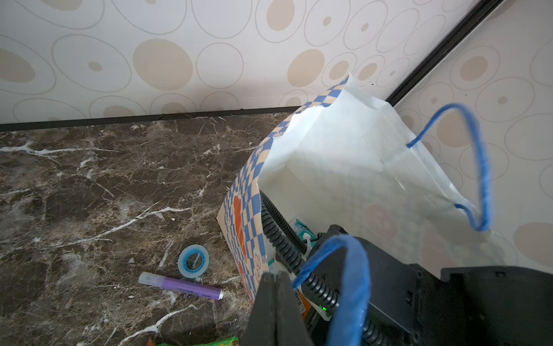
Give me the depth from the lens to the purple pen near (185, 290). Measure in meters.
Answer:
0.310 m
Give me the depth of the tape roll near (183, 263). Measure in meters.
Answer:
0.320 m
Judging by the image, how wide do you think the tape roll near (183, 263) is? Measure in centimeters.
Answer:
5.0 cm
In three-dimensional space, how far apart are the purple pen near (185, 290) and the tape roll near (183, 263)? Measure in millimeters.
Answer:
38 mm
